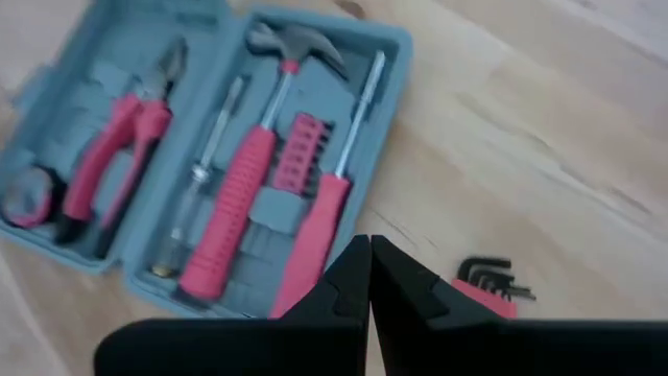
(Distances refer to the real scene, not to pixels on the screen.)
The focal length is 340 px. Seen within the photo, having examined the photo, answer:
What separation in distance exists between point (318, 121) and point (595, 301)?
18.0 centimetres

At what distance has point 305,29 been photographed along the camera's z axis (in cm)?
22.4

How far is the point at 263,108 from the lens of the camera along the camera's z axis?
22.0 cm

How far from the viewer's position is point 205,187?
0.706 feet

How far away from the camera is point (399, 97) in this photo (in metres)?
0.225

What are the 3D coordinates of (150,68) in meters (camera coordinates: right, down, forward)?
(-0.137, -0.089, 0.246)

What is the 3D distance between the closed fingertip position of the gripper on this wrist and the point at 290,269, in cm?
8.6

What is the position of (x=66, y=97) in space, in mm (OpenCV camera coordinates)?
(-206, -70, 256)

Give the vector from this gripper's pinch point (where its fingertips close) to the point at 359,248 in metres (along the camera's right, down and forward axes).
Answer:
(-0.004, -0.003, -0.016)

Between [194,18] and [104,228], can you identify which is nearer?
[104,228]

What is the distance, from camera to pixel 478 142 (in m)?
0.207

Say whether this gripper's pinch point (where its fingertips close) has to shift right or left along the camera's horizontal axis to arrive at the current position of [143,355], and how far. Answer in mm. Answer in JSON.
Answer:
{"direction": "left", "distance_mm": 31}

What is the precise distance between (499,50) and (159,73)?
0.235 m

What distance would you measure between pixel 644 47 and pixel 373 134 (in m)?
0.177

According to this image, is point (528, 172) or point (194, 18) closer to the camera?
point (528, 172)

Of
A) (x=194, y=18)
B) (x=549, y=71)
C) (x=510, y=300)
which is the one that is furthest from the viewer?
(x=194, y=18)

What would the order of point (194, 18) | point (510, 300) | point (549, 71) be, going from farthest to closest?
point (194, 18) → point (549, 71) → point (510, 300)

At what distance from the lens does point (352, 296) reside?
0.066m

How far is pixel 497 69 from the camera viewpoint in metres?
0.219

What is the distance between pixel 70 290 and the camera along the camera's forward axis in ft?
0.742

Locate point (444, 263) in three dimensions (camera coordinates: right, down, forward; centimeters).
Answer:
(6.0, 4.2, 19.2)

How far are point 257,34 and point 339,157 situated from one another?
0.109 meters

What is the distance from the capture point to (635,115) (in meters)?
0.196

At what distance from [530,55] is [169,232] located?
0.835 ft

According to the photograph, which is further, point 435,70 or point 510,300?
point 435,70

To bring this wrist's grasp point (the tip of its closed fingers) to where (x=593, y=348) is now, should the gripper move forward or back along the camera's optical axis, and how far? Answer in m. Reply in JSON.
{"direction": "back", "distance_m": 0.074}

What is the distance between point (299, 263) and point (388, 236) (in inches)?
2.18
